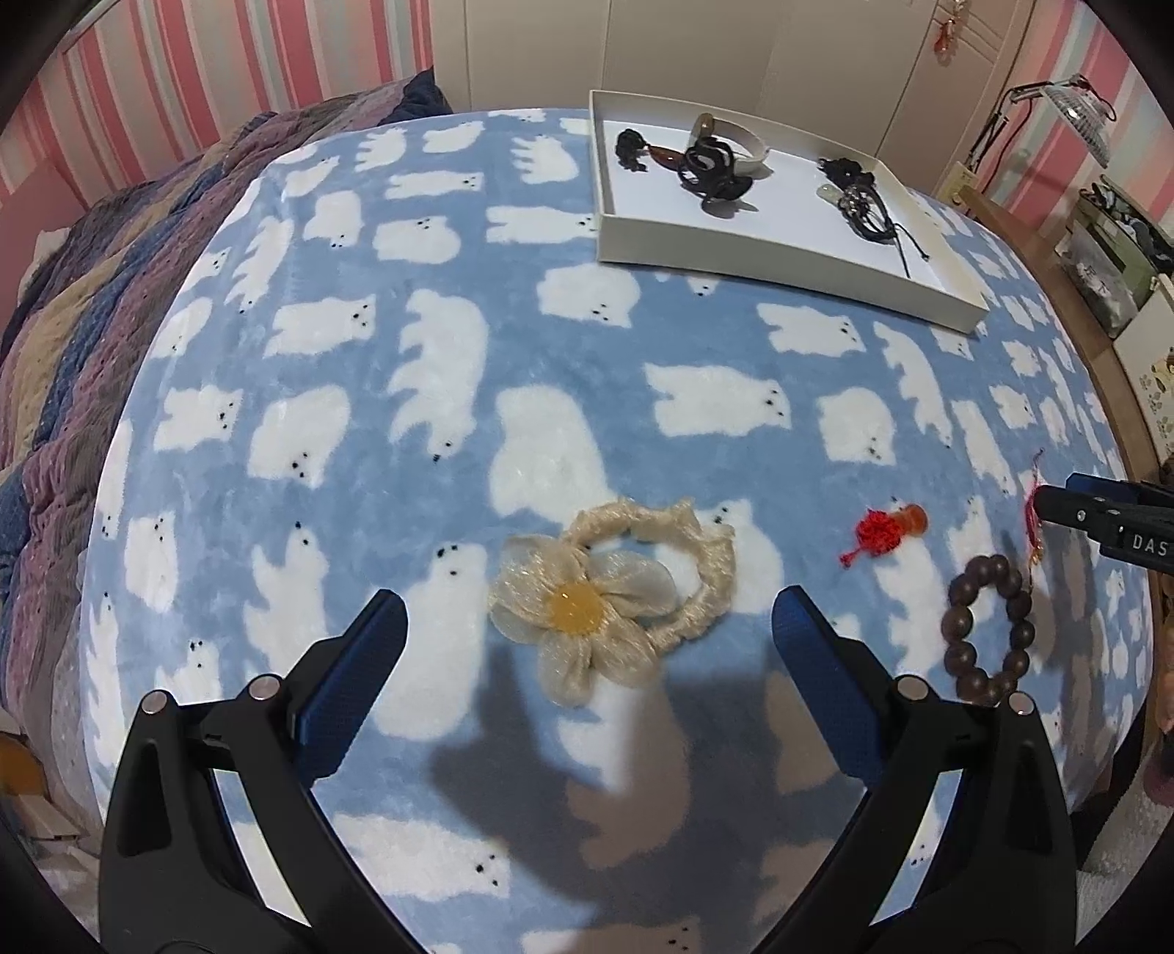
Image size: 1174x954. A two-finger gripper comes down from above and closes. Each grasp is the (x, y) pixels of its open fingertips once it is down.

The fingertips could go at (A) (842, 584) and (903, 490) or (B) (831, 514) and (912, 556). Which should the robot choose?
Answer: B

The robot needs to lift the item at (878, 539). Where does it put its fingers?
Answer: [[824, 495], [919, 569]]

